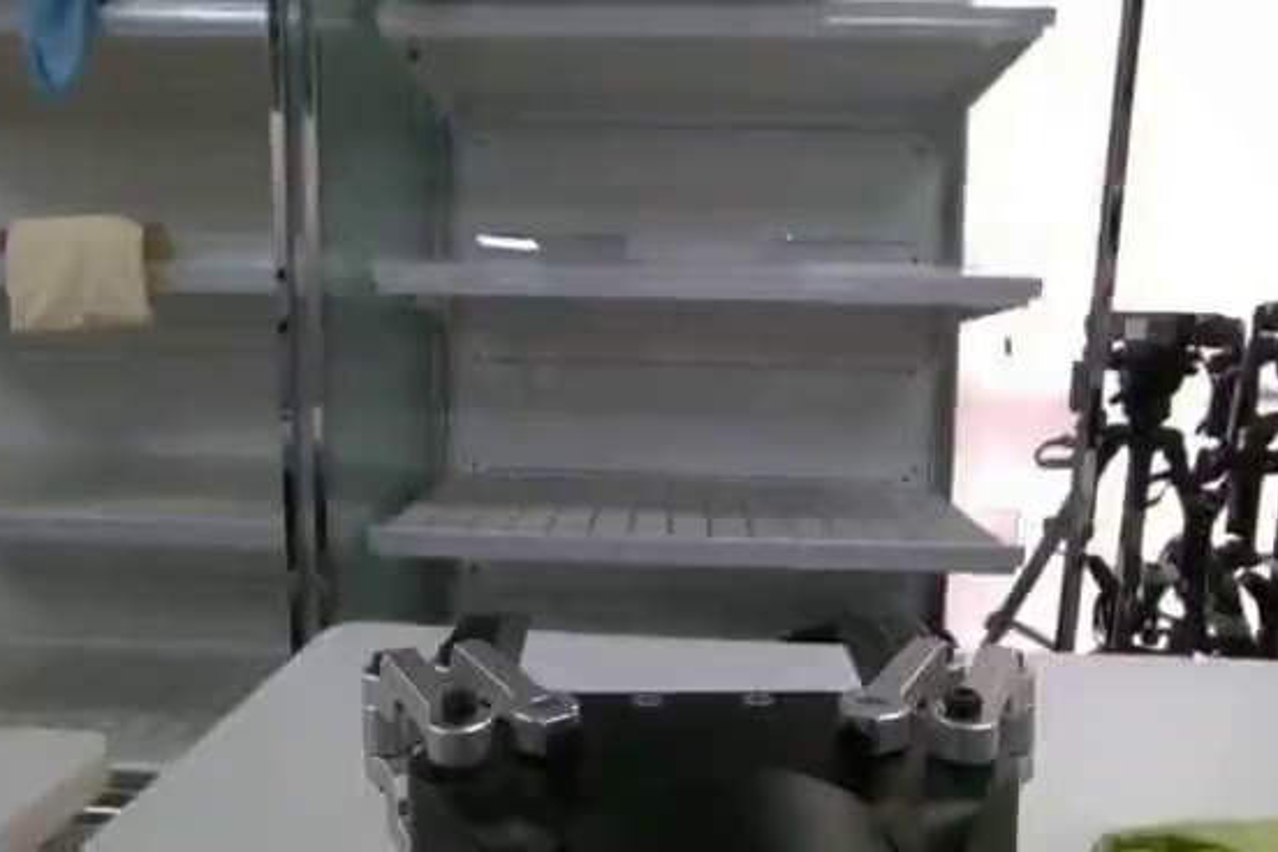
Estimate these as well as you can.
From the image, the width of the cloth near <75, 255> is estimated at 184 mm.
